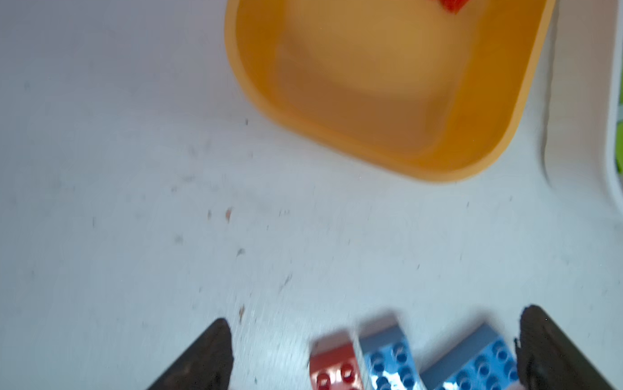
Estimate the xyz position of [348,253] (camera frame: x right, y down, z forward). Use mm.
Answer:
(28, 39, 221)

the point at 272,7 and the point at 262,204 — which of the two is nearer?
the point at 272,7

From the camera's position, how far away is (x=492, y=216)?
8.66 inches

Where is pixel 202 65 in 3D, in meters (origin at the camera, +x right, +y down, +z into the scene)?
(-0.074, -0.084, 0.213)

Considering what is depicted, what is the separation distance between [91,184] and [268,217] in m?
0.12

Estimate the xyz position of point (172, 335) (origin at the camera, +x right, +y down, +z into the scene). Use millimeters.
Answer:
(-90, 86, 224)

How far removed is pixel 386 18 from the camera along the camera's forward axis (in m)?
0.21

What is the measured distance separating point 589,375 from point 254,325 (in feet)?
0.65

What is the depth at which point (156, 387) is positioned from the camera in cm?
7.7

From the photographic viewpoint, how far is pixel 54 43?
0.698 feet

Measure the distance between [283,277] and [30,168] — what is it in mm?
174

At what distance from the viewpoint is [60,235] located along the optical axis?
220mm

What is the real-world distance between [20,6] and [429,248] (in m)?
0.32

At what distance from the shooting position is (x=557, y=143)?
196 mm

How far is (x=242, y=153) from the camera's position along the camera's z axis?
0.711 feet

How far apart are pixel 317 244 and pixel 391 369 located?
3.56 inches

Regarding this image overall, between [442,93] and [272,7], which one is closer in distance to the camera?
[272,7]

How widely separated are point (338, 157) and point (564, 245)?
0.19 metres

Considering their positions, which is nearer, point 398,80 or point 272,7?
point 272,7

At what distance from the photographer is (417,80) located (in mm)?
210

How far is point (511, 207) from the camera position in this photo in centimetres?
22.0
